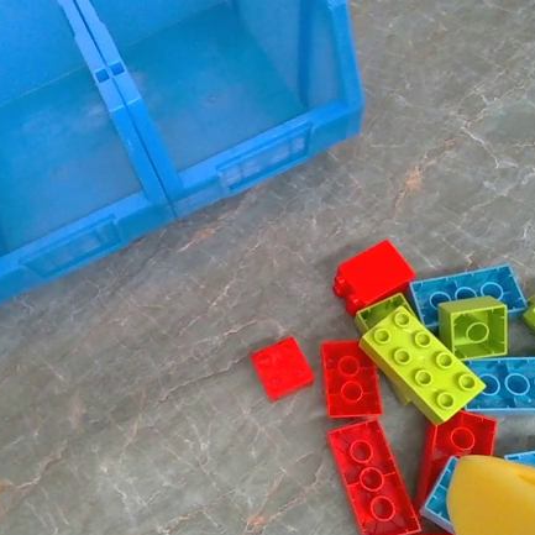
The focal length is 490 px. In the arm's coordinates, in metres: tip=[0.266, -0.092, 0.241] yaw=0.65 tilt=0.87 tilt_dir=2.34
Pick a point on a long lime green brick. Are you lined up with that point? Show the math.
Long lime green brick: pixel (412, 357)
Where the gripper would land, going straight down: (263, 499)
Gap right in the picture ≈ 0.090 m
Gap up in the picture ≈ 0.074 m
Picture right, in the arm's axes = (cos(yaw), sin(yaw)) = (cos(0.65), sin(0.65)) = (0.796, 0.605)
Picture up, in the arm's axes = (-sin(yaw), cos(yaw)) = (-0.605, 0.796)
Move = gap right × picture right + gap up × picture up = 0.090 × (0.796, 0.605) + 0.074 × (-0.605, 0.796) = (0.027, 0.113) m
Goal = tip + move = (0.266, -0.092) + (0.027, 0.113) = (0.293, 0.021) m
Distance to move = √(0.027² + 0.113²) = 0.116 m
Lined up (within 0.02 m)? 0.116 ≥ 0.02, so no
